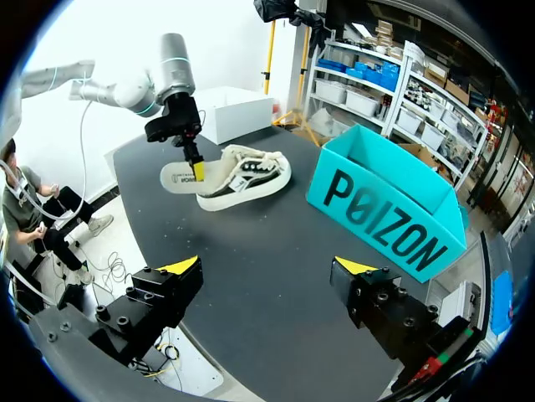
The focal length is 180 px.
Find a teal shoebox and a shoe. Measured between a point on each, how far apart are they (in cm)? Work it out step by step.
Teal shoebox: pixel (378, 190), depth: about 28.7 cm
Shoe: pixel (259, 173), depth: about 40.8 cm
Difference across the image: about 23.2 cm
Depth difference = 40.8 - 28.7 = 12.1 cm
Distance = sqrt(difference across the image^2 + depth difference^2) = sqrt(23.2^2 + 12.1^2) = 26.2 cm
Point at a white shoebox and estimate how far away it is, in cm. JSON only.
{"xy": [238, 112], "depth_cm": 59.0}
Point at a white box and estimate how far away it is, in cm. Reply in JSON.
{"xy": [331, 91], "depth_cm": 183.5}
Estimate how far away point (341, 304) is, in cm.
26.3
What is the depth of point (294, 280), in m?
0.296
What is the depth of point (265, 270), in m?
0.308
